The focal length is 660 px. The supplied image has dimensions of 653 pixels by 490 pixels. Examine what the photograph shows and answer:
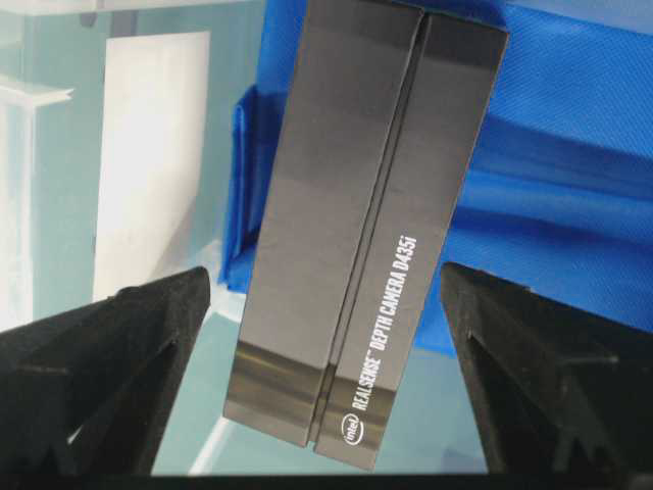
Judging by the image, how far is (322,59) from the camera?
172 millimetres

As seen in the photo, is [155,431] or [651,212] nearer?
[155,431]

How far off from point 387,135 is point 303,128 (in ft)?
0.075

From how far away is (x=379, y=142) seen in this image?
6.91 inches

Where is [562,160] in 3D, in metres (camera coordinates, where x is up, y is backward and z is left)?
(0.035, -0.243, -0.088)

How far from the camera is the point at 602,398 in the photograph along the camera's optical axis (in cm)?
8.2

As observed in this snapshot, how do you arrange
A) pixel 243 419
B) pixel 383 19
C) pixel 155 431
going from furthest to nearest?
pixel 243 419 > pixel 383 19 > pixel 155 431

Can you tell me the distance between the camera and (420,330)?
281 mm

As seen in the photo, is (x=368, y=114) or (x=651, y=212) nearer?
(x=368, y=114)

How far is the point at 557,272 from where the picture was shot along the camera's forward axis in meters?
0.259

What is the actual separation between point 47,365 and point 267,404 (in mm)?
134

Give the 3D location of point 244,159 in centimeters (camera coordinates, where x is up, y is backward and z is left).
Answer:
(3.7, -25.0, 2.9)

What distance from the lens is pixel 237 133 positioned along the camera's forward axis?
9.61 inches

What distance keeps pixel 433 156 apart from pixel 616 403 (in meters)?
0.103

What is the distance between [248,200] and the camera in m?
0.266

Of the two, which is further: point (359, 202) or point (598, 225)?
point (598, 225)

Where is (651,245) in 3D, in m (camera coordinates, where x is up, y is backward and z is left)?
(0.004, -0.247, -0.123)

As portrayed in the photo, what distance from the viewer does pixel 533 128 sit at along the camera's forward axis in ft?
0.791

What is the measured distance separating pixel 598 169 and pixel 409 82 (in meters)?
0.108

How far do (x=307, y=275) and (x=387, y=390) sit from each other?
0.144 feet

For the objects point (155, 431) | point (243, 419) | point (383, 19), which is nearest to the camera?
point (155, 431)

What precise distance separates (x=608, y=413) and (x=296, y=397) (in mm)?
142

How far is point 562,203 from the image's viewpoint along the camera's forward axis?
25.0 centimetres
